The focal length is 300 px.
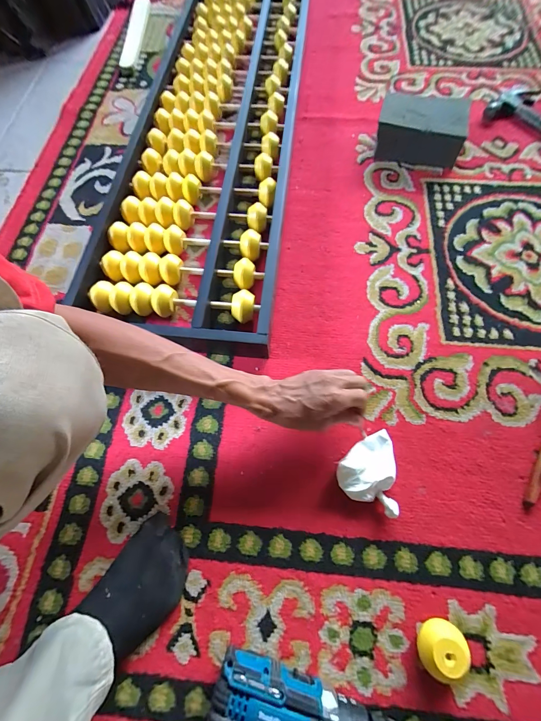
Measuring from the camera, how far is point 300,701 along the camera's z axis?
0.278 meters

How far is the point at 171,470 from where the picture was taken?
0.401 meters

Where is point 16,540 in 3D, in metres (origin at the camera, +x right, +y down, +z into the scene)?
(-0.317, 0.224, 0.375)

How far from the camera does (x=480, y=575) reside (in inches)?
13.68

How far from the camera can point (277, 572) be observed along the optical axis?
35.5cm

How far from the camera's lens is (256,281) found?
476 millimetres

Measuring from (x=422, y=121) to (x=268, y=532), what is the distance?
2.308ft

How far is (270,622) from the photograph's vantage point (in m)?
0.338

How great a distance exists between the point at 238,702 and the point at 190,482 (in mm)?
208

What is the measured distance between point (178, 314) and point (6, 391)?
36.0cm

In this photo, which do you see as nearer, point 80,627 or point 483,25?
point 80,627

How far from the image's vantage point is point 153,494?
39.0 cm

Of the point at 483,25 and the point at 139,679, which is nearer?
the point at 139,679

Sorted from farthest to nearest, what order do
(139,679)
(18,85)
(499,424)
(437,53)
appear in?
(18,85), (437,53), (499,424), (139,679)

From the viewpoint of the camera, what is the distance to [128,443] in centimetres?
41.6

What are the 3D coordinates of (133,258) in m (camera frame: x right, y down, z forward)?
(-0.221, -0.164, 0.484)

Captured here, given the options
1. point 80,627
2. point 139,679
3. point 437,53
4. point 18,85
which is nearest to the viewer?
point 80,627

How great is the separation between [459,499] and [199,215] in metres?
0.582

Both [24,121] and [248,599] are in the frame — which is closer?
[248,599]

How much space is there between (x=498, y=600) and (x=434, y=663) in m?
0.105

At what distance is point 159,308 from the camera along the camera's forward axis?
0.461m

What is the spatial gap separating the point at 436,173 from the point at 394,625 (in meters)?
0.712

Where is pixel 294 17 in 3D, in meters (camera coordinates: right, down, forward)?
(0.059, -0.839, 0.735)
